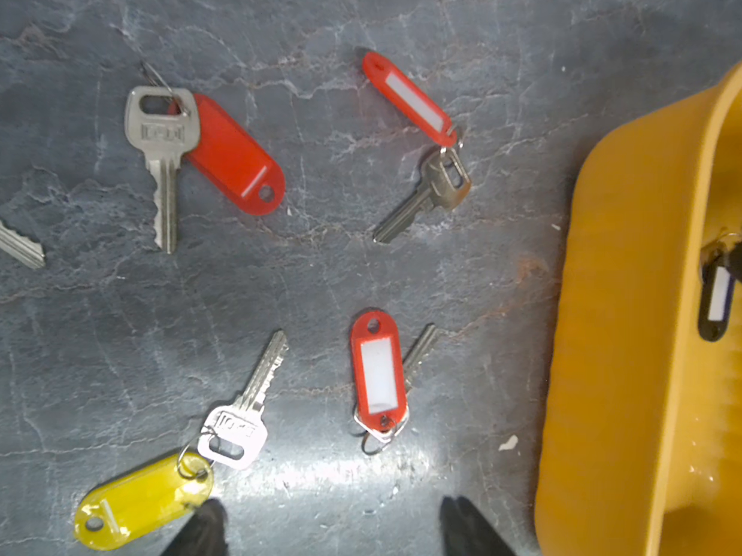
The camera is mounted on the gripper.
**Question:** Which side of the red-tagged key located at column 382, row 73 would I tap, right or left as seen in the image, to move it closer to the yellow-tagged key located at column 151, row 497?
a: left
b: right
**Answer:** b

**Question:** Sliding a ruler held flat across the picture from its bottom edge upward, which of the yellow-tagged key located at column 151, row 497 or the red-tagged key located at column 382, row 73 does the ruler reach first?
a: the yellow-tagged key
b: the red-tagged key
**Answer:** a

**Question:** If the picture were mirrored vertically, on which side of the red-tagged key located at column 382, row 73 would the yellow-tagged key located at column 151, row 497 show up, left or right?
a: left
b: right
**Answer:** a

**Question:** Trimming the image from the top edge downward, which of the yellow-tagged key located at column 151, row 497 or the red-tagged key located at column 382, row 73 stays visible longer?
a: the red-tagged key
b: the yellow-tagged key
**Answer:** b

